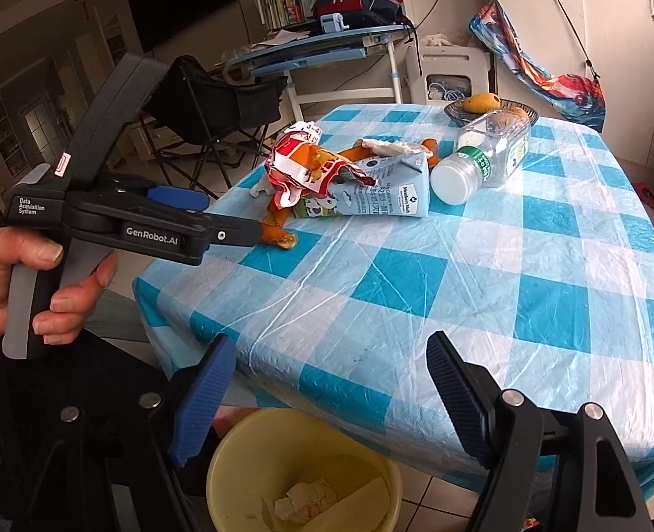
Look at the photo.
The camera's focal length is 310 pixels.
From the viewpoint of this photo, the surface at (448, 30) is 1016mm away.
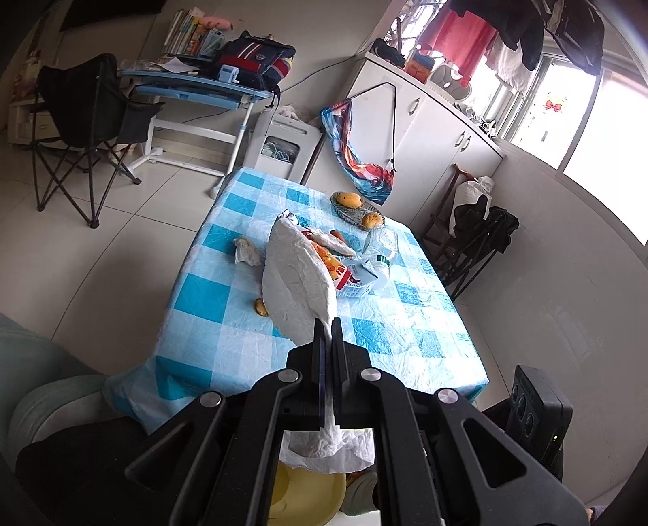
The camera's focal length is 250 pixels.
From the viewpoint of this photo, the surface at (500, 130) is 1426mm away.
